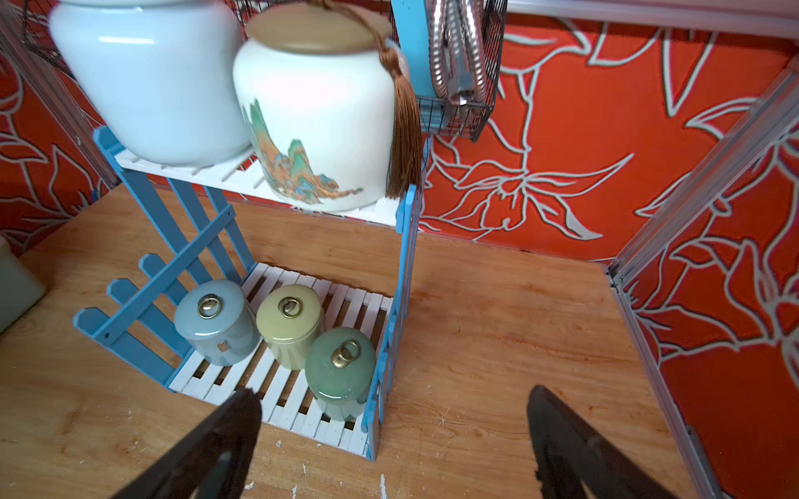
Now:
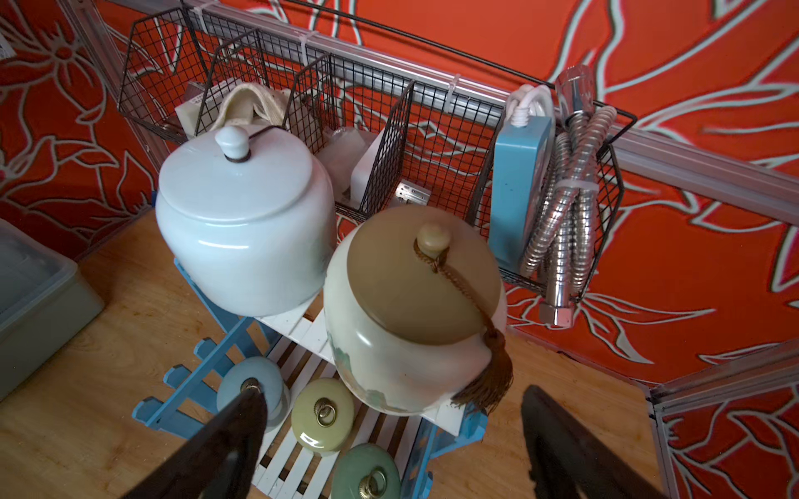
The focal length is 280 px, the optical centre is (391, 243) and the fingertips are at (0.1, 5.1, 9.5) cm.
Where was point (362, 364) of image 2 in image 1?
[275, 111]
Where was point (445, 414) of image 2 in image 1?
[383, 208]
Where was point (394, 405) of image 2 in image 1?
[318, 171]
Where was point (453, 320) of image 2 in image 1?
[350, 40]
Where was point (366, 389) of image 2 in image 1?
[286, 153]
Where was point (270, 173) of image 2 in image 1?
out of view
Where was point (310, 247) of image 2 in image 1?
[220, 62]
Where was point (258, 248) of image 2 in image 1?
[163, 47]
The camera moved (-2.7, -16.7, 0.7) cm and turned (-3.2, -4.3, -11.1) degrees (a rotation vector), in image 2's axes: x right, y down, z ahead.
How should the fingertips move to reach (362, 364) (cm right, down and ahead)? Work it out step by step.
Same point in image 1: (275, 111)
Lens distortion: small
With the camera's turn undone = (275, 111) rotated by (3.2, 4.3, 11.1) degrees = (325, 77)
Disparity in y = 77 - 364 = -287 px
Pixels from centre = 77 - 243 = -166 px
Depth = (focal length * move down - pixels from centre * move ahead) / disparity = (280 * (-16.7) - (-166) * 0.7) / (-287) = (-4676 - (-116.2)) / (-287) = -4559.8 / (-287) = 15.9 cm
Right of the camera: about -1.6 cm
Down from the camera: about 6.4 cm
From the fingertips = (right, down, depth) - fingertips = (-1.6, 6.4, 15.9) - (0.1, 5.1, 9.5) = (-1.7, 1.3, 6.4) cm
Between the fingers? no
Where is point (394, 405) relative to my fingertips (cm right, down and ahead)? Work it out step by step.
Same point in image 1: (318, 171)
Lens distortion: small
With the camera's turn undone = (318, 171) rotated by (3.2, 4.3, 11.1) degrees = (356, 145)
Disparity in y = 145 - 405 = -260 px
Pixels from centre = 145 - 243 = -98 px
Depth = (focal length * move down - pixels from centre * move ahead) / disparity = (280 * (-16.7) - (-98) * 0.7) / (-260) = (-4676 - (-68.6)) / (-260) = -4607.4 / (-260) = 17.7 cm
Right of the camera: about 0.2 cm
Down from the camera: about 9.6 cm
From the fingertips = (right, down, depth) - fingertips = (0.2, 9.6, 17.7) - (0.1, 5.1, 9.5) = (0.1, 4.5, 8.2) cm
Between the fingers? no
